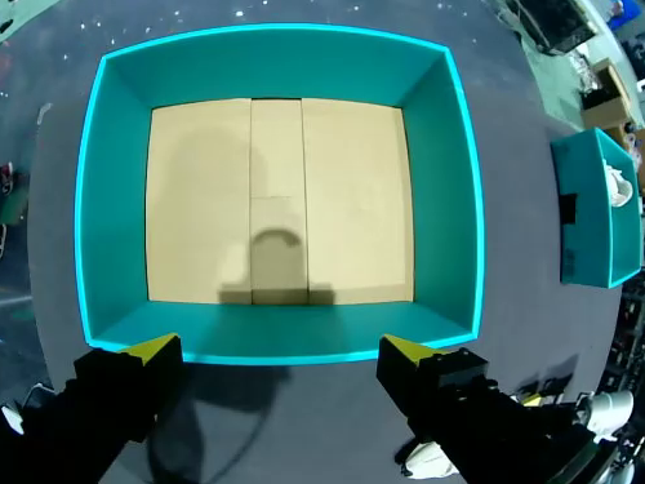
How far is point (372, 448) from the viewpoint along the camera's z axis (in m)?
0.360

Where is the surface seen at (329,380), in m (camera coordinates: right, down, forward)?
(0.014, 0.191, 0.346)

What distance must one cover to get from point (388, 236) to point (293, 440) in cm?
33.7

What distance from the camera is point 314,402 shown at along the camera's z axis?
34.4cm

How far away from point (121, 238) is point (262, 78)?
0.812 feet

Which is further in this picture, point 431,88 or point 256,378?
point 256,378

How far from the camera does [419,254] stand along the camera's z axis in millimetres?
341

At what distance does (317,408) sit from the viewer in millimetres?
345

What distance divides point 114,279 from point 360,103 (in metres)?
0.376

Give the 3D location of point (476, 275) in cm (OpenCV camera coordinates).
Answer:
(14.4, 3.1, 22.4)

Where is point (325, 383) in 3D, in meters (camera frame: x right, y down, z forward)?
(0.009, 0.197, 0.345)

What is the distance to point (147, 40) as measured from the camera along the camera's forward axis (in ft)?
0.952

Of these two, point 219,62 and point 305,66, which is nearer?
point 219,62

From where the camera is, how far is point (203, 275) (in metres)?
0.314

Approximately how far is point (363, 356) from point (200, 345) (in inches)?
5.35

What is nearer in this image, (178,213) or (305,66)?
(305,66)

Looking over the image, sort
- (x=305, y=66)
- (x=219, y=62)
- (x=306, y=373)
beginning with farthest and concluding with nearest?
(x=306, y=373) > (x=305, y=66) > (x=219, y=62)

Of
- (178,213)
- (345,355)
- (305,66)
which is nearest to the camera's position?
(345,355)

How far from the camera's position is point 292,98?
32.7 cm

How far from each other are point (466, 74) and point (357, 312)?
1.456 ft

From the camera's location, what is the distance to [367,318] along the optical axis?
0.938ft

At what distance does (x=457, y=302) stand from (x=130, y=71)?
1.428 feet

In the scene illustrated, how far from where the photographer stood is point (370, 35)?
0.208 metres
